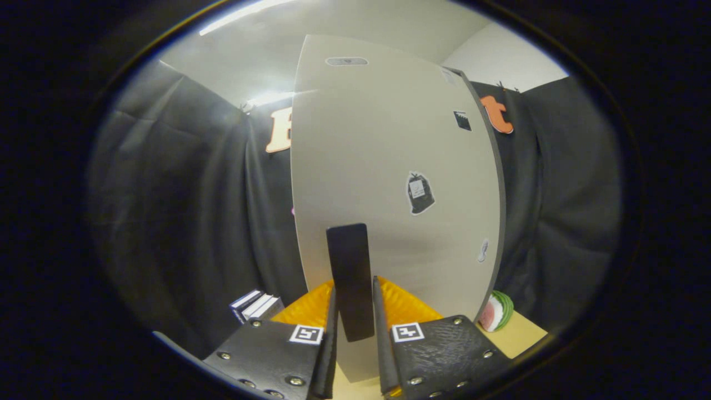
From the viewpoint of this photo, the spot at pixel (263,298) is 46.3 cm away.
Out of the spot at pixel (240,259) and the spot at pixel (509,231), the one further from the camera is the spot at pixel (240,259).
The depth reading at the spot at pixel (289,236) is 83.2 cm.
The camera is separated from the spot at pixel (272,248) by 83.6 cm.
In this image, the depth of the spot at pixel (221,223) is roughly 69.4 cm.
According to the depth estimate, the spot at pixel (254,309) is 38.5 cm from the camera.
